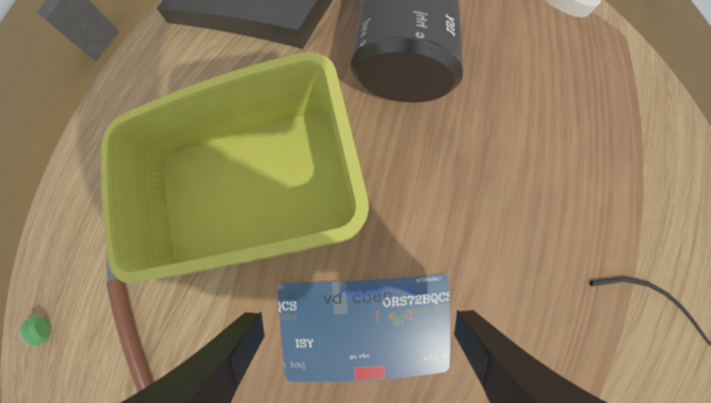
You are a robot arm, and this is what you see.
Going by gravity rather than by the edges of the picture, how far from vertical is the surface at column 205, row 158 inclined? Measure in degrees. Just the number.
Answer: 90
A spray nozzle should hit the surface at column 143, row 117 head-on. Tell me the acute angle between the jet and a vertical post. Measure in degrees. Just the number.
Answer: 89
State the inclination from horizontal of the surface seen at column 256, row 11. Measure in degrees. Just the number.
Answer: 0
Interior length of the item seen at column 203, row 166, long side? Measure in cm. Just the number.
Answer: 10
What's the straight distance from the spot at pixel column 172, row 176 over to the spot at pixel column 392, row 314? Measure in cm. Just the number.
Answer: 14
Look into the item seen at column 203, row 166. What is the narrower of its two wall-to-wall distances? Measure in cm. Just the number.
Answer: 6
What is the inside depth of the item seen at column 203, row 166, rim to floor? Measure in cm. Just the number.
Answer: 5
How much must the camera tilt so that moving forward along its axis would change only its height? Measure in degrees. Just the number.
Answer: 8
